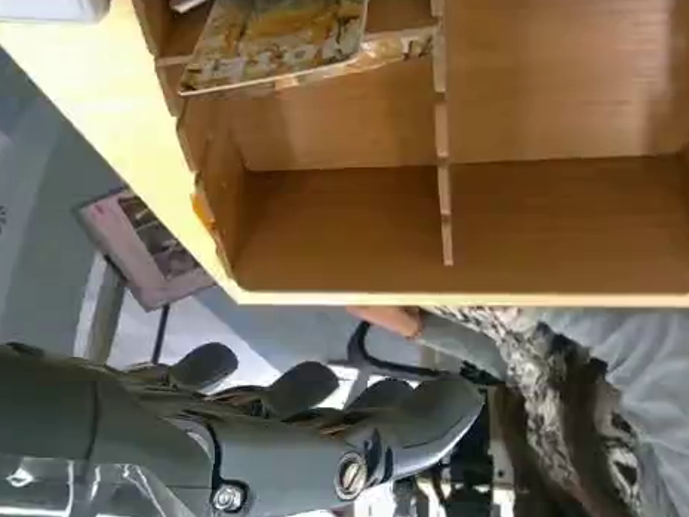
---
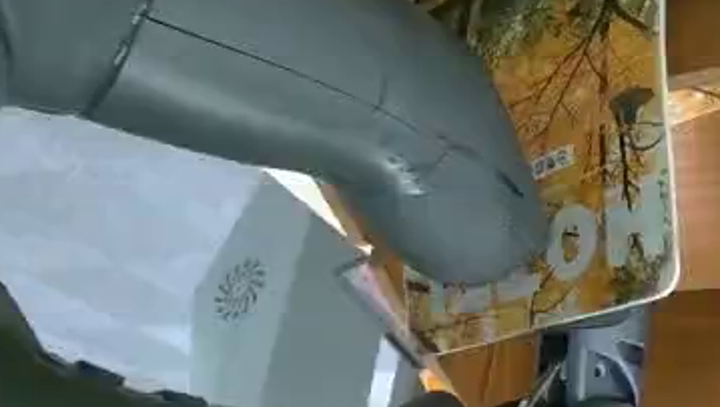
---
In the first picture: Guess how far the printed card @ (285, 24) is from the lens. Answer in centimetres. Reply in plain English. Along the camera's viewing axis, the printed card @ (285, 24) is 19.2 centimeters out.
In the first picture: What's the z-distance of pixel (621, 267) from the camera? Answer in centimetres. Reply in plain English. Measured from the camera, pixel (621, 267) is 26.2 centimeters away.
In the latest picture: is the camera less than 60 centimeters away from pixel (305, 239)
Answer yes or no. no
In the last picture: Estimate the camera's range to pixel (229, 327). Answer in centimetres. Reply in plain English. In camera coordinates, pixel (229, 327) has a depth of 119.8 centimeters.
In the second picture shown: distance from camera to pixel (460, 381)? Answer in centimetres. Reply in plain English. Pixel (460, 381) lies at roughly 19.3 centimeters from the camera.
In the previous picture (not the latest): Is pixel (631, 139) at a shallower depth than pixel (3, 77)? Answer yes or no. yes
